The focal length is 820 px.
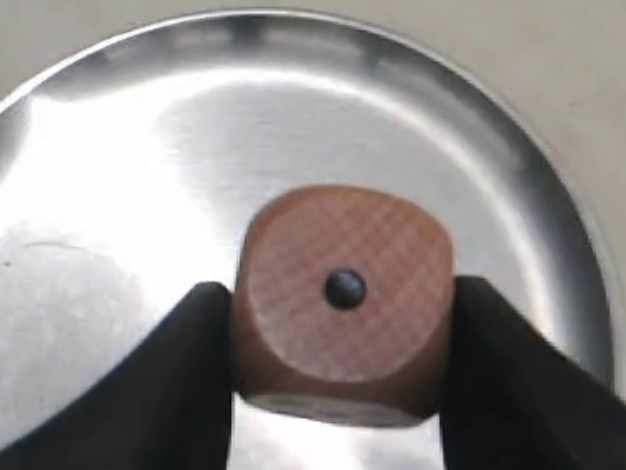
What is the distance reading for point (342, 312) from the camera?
10.6cm

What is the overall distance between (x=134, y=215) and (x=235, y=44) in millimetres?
78

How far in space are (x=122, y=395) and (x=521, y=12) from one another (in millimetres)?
295

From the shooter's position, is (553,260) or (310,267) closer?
(310,267)

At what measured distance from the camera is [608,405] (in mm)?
84

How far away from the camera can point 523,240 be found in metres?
0.304

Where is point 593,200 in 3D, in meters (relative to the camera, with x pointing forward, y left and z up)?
(0.318, -0.108, 0.013)

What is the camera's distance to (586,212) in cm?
30.3

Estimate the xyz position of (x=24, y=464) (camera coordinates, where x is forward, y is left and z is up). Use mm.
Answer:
(72, 24, -19)

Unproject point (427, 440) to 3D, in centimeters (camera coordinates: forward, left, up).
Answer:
(29.4, -3.9, -7.0)

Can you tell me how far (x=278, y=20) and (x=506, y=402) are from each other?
0.250 meters

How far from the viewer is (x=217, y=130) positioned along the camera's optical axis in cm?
31.6

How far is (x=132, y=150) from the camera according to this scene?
1.034 ft

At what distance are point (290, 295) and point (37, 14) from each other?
272 millimetres

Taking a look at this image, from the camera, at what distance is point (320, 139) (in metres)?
0.315

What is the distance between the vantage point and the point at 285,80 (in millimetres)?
319

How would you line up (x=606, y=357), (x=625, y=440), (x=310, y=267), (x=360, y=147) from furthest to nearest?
(x=360, y=147) > (x=606, y=357) > (x=310, y=267) > (x=625, y=440)

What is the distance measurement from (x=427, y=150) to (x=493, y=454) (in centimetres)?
22.7

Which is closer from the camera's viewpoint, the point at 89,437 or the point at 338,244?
the point at 89,437

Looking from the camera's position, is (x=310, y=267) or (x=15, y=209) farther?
(x=15, y=209)

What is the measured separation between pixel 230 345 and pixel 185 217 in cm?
20.3

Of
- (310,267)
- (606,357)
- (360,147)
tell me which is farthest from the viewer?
(360,147)

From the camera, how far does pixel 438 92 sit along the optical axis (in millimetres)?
312
